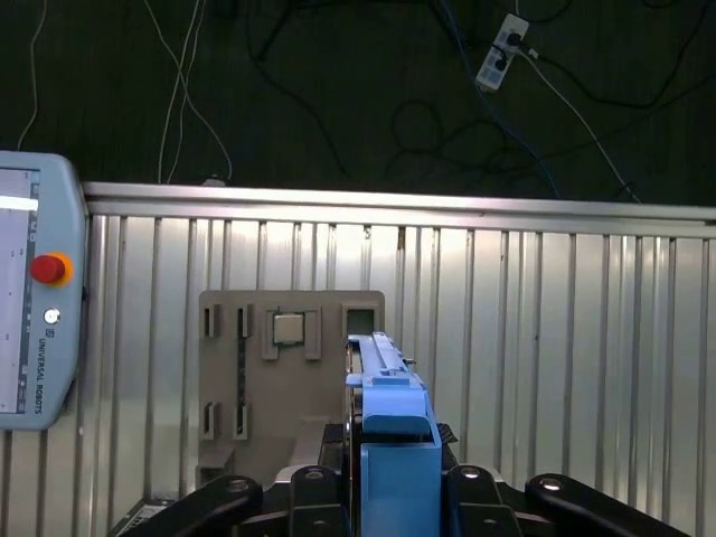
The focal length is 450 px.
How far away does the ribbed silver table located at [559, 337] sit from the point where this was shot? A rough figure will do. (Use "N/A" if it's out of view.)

20 inches.

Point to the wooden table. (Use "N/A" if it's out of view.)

N/A

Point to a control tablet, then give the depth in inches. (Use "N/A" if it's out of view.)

[28, 303], 19 inches

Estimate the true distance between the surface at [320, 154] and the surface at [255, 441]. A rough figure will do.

40 inches.

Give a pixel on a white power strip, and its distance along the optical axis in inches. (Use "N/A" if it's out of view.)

[500, 50], 53 inches

